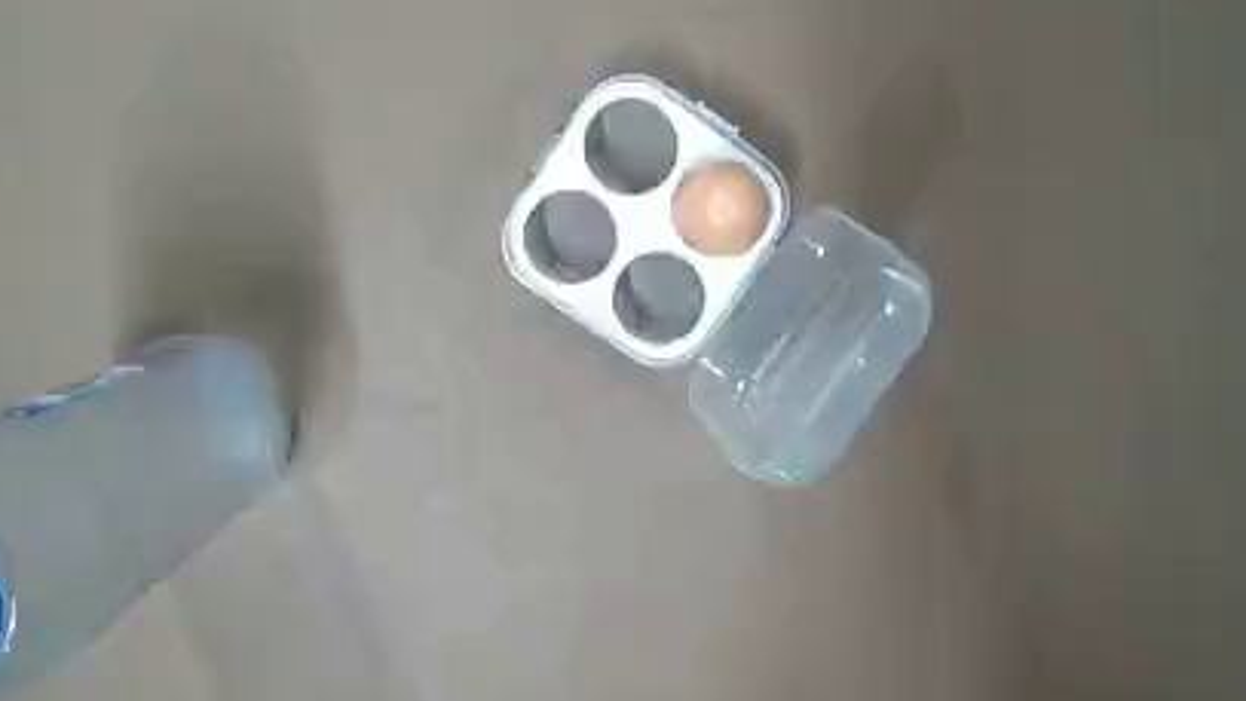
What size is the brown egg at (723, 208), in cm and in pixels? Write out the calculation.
Real size ≈ 4.1 cm
Edge pixels: (671, 208), (769, 208)
Size in the image = 769 - 671 = 98 px
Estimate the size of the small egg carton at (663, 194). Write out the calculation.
Real size ≈ 10.5 cm
Edge pixels: (579, 320), (716, 117)
Size in the image = sqrt((716 - 579)^2 + (320 - 117)^2) = 245 px
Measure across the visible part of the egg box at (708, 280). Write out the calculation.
Real size ≈ 9.8 cm
Edge pixels: (647, 363), (782, 181)
Size in the image = sqrt((782 - 647)^2 + (363 - 181)^2) = 227 px
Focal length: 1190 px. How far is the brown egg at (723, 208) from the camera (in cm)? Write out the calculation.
Depth = focal length * real size / size in the image = 1190 * 4.1 / 98 = 49.8 cm
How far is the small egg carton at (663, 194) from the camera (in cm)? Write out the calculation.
Depth = focal length * real size / size in the image = 1190 * 10.5 / 245 = 51.0 cm
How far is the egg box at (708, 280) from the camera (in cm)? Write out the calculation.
Depth = focal length * real size / size in the image = 1190 * 9.8 / 227 = 51.4 cm
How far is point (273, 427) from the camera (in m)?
0.55
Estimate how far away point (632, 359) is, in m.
0.56
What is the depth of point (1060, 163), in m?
0.54
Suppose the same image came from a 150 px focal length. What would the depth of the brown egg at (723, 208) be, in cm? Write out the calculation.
Depth = focal length * real size / size in the image = 150 * 4.1 / 98 = 6.3 cm
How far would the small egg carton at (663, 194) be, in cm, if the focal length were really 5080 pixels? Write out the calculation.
Depth = focal length * real size / size in the image = 5080 * 10.5 / 245 = 217.7 cm
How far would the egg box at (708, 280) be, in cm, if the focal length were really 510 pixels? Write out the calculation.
Depth = focal length * real size / size in the image = 510 * 9.8 / 227 = 22.0 cm
